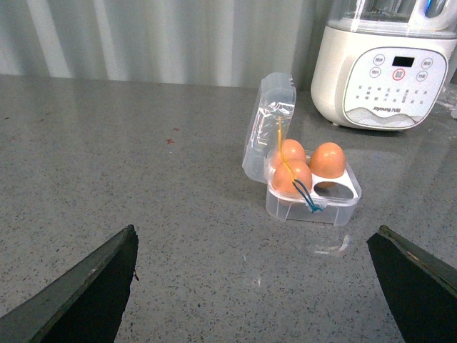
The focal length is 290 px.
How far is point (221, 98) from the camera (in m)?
0.681
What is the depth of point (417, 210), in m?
0.344
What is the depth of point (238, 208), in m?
0.330
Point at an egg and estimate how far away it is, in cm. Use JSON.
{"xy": [327, 161], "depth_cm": 33.0}
